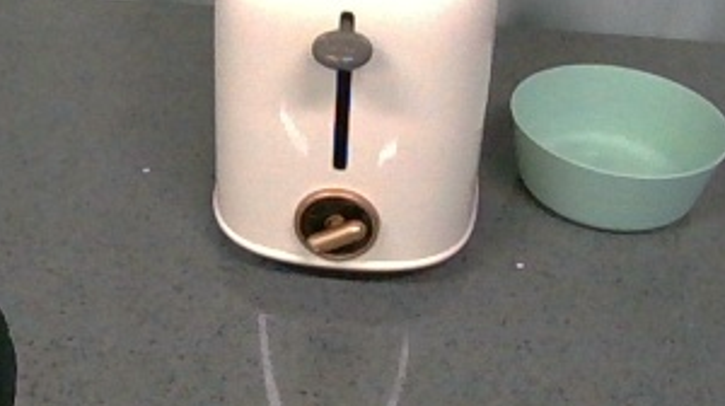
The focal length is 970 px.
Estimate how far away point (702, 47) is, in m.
0.73
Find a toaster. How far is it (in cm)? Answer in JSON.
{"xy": [356, 35], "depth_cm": 38.6}
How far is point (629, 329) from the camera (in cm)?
45.2
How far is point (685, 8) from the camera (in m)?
0.72
